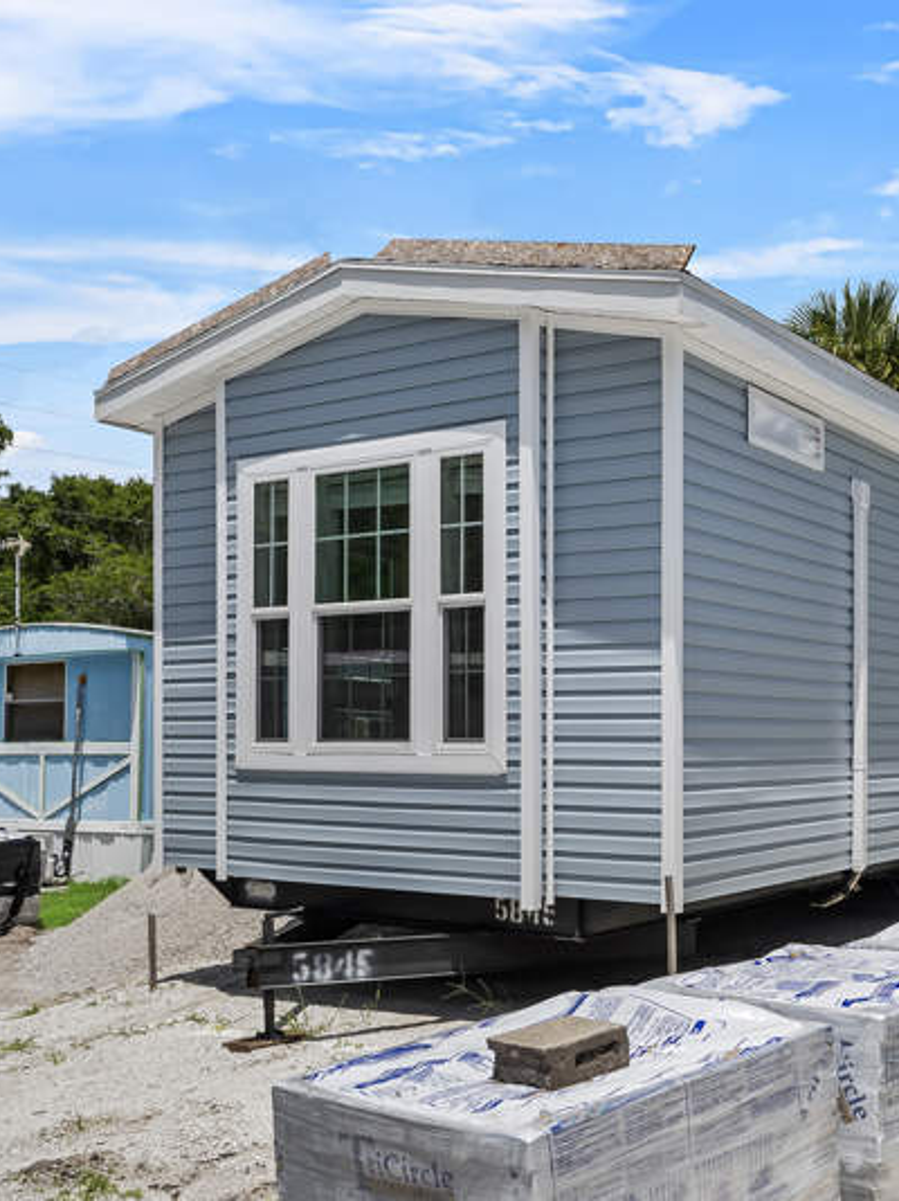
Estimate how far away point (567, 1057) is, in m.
3.42
